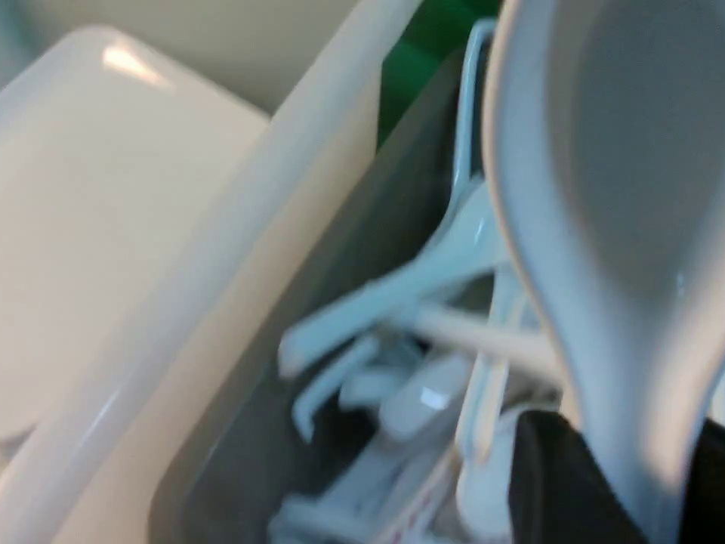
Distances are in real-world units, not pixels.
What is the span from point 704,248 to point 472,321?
170mm

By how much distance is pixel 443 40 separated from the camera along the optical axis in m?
0.35

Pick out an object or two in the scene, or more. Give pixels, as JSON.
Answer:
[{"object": "spoon", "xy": [643, 190]}]

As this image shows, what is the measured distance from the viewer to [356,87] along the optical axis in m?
0.31

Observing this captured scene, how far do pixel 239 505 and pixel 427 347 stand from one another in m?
0.10

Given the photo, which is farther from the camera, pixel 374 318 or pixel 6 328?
pixel 6 328

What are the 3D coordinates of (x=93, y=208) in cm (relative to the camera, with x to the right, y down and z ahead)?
(-15.4, -3.7, 39.3)

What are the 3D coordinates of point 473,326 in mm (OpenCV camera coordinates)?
(44, 22, 273)

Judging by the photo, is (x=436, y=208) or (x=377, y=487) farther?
(x=436, y=208)

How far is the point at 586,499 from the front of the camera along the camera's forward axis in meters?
0.08

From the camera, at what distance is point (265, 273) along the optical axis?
0.952 feet

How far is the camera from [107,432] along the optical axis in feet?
0.75

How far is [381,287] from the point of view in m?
0.29

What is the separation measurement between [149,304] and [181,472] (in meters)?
0.06

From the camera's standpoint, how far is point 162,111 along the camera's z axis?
1.392 ft

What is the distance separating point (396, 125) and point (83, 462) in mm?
210

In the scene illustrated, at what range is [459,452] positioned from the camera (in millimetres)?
271

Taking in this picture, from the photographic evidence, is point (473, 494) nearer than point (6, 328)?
Yes
